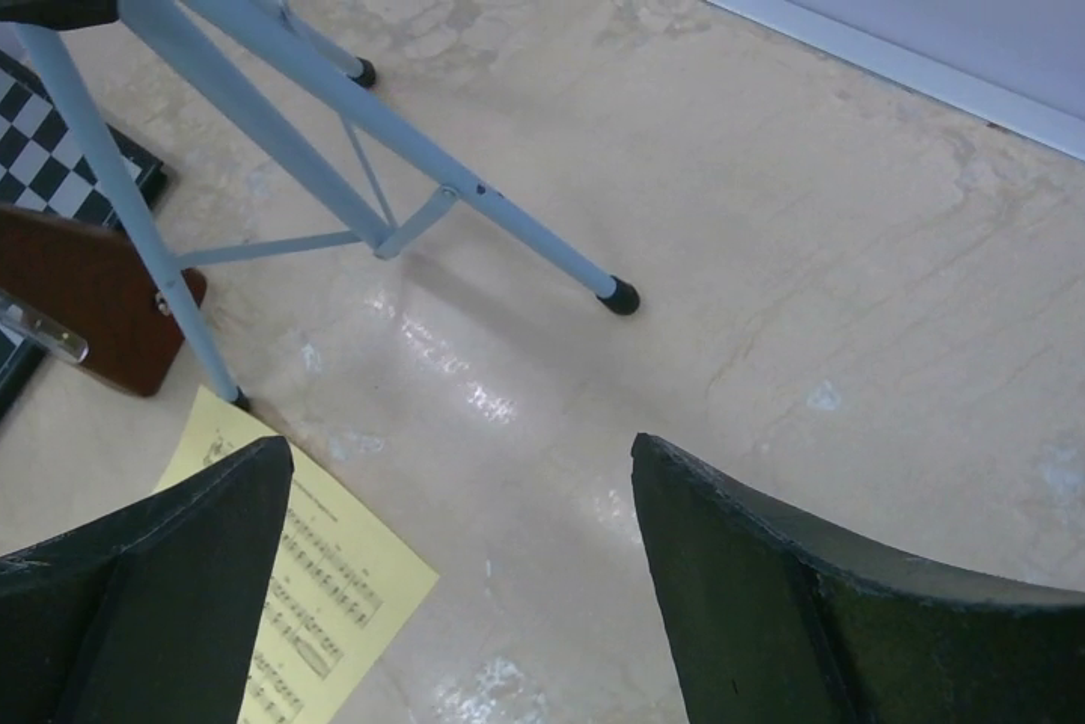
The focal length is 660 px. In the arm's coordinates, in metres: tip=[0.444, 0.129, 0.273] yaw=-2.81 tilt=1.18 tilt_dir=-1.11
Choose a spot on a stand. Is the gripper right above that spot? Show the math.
Stand: pixel (217, 76)
Going straight down, the gripper lands at: (587, 558)
Gap right in the picture ≈ -0.110 m
Gap up in the picture ≈ 0.176 m
Picture right, in the arm's axes = (cos(yaw), sin(yaw)) = (cos(-2.81), sin(-2.81)) = (-0.946, -0.326)
Picture up, in the arm's axes = (-sin(yaw), cos(yaw)) = (0.326, -0.946)
Move = gap right × picture right + gap up × picture up = -0.110 × (-0.946, -0.326) + 0.176 × (0.326, -0.946) = (0.161, -0.131) m
Goal = tip + move = (0.444, 0.129) + (0.161, -0.131) = (0.605, -0.002) m
Length of the move = √(0.161² + (-0.131)²) = 0.208 m
Lined up (within 0.02 m)? 0.208 ≥ 0.02, so no
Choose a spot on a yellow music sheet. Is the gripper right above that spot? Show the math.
Yellow music sheet: pixel (350, 584)
Going straight down, the gripper lands at: (587, 558)
Gap right in the picture ≈ -0.152 m
Gap up in the picture ≈ -0.012 m
Picture right, in the arm's axes = (cos(yaw), sin(yaw)) = (cos(-2.81), sin(-2.81)) = (-0.946, -0.326)
Picture up, in the arm's axes = (-sin(yaw), cos(yaw)) = (0.326, -0.946)
Move = gap right × picture right + gap up × picture up = -0.152 × (-0.946, -0.326) + (-0.012) × (0.326, -0.946) = (0.140, 0.061) m
Goal = tip + move = (0.444, 0.129) + (0.140, 0.061) = (0.584, 0.190) m
Length of the move = √(0.140² + 0.061²) = 0.153 m
Lined up (within 0.02 m)? 0.153 ≥ 0.02, so no
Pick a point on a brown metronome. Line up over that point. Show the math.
Brown metronome: pixel (44, 270)
Going straight down, the gripper lands at: (587, 558)
Gap right in the picture ≈ -0.309 m
Gap up in the picture ≈ 0.172 m
Picture right, in the arm's axes = (cos(yaw), sin(yaw)) = (cos(-2.81), sin(-2.81)) = (-0.946, -0.326)
Picture up, in the arm's axes = (-sin(yaw), cos(yaw)) = (0.326, -0.946)
Move = gap right × picture right + gap up × picture up = -0.309 × (-0.946, -0.326) + 0.172 × (0.326, -0.946) = (0.348, -0.062) m
Goal = tip + move = (0.444, 0.129) + (0.348, -0.062) = (0.792, 0.067) m
Length of the move = √(0.348² + (-0.062)²) = 0.353 m
Lined up to begin with (within 0.02 m)? 0.353 ≥ 0.02, so no
